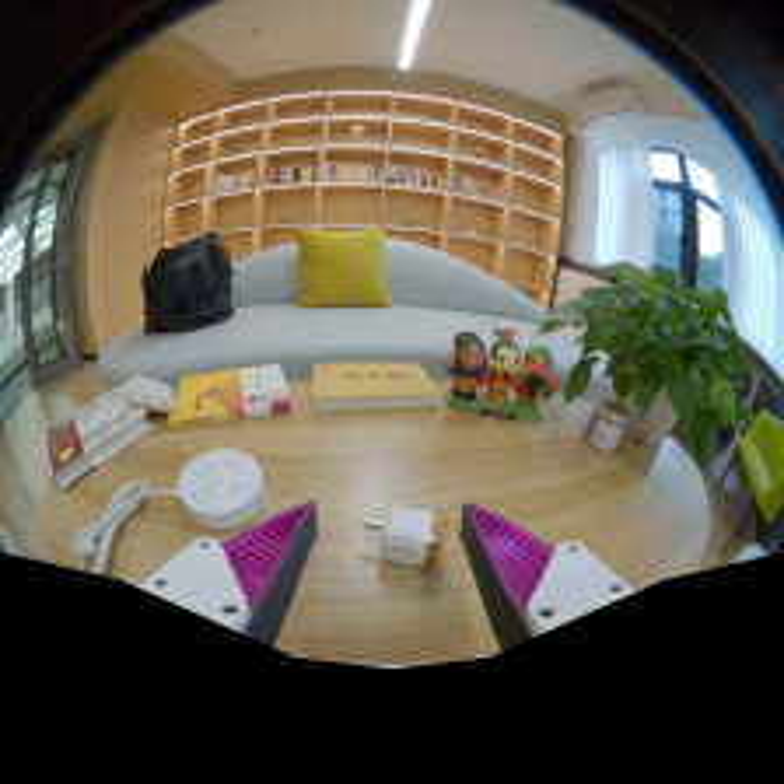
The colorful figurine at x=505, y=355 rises 13.0 centimetres from the tabletop.
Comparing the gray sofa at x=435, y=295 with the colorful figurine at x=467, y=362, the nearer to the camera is the colorful figurine.
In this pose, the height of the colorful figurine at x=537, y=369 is 10.8 centimetres.
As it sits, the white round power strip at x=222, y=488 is 3.1 centimetres tall.
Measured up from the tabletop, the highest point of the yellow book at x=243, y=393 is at 2.1 centimetres.
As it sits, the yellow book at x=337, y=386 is 2.5 centimetres tall.
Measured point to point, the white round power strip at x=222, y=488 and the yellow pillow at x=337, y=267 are 114.7 centimetres apart.
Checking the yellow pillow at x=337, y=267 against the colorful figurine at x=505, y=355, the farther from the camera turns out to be the yellow pillow.
